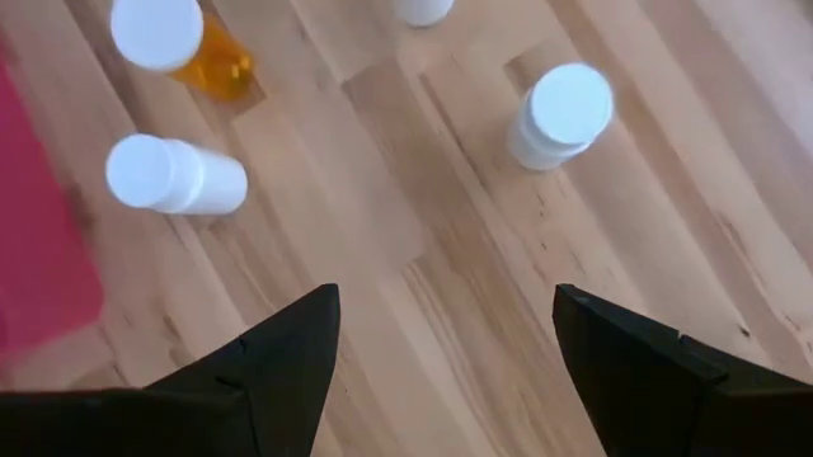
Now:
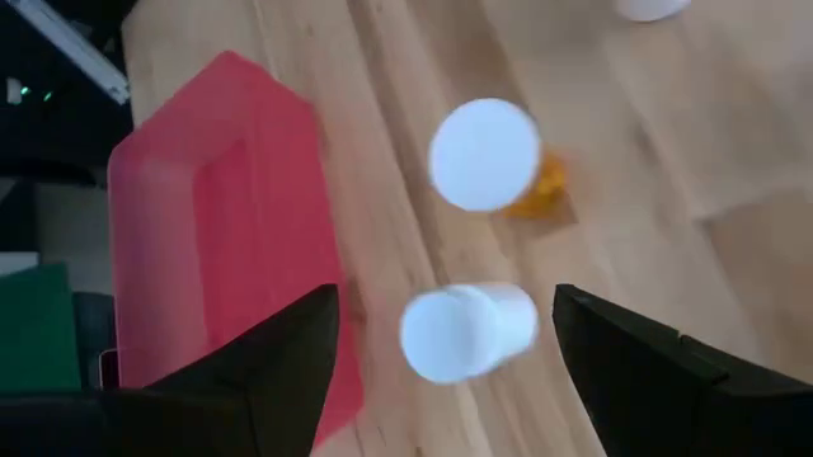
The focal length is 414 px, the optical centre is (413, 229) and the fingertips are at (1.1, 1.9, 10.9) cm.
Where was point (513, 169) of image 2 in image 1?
[184, 33]
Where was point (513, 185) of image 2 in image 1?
[185, 47]
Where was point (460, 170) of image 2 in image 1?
[138, 30]
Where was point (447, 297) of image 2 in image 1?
[151, 138]
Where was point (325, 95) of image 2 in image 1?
out of view
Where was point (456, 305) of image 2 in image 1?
[161, 146]
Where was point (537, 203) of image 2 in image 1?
[231, 86]
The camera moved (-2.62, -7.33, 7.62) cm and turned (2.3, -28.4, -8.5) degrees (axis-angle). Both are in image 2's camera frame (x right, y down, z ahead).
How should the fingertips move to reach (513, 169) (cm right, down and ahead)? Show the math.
Same point in image 1: (184, 33)
Lens distortion: small
Corrected for the turn = (184, 33) rotated by (-2.3, 28.4, 8.5) degrees = (435, 60)
Shift in y = 60 - 169 = -109 px
Pixels from centre = 60 - 229 = -169 px
Depth = (focal length * move down - pixels from centre * move ahead) / shift = (414 * (-7.33) - (-169) * 7.62) / (-109) = (-3034.62 - (-1287.78)) / (-109) = -1746.84 / (-109) = 16.0 cm
Right of the camera = (x - centre x) * depth / focal length = (513 - 413) * 16.0 / 414 = 3.9 cm
Down from the camera = (y - centre y) * depth / focal length = (169 - 229) * 16.0 / 414 = -2.3 cm
From the fingertips = (right, down, depth) - fingertips = (3.9, -2.3, 16.0) - (1.1, 1.9, 10.9) = (2.8, -4.2, 5.1) cm
Would the fingertips close on that exact spot? no
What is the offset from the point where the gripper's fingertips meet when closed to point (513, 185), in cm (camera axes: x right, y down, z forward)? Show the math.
Same point in image 1: (185, 47)
Lens distortion: small
Corrected for the turn = (185, 47) rotated by (-2.3, 28.4, 8.5) degrees = (434, 72)
Shift in y = 72 - 185 = -113 px
Pixels from centre = 72 - 229 = -157 px
Depth = (focal length * move down - pixels from centre * move ahead) / shift = (414 * (-7.33) - (-157) * 7.62) / (-113) = (-3034.62 - (-1196.34)) / (-113) = -1838.28 / (-113) = 16.3 cm
Right of the camera = (x - centre x) * depth / focal length = (513 - 413) * 16.3 / 414 = 3.9 cm
Down from the camera = (y - centre y) * depth / focal length = (185 - 229) * 16.3 / 414 = -1.7 cm
From the fingertips = (right, down, depth) - fingertips = (3.9, -1.7, 16.3) - (1.1, 1.9, 10.9) = (2.8, -3.6, 5.4) cm
Would the fingertips close on that exact spot? no
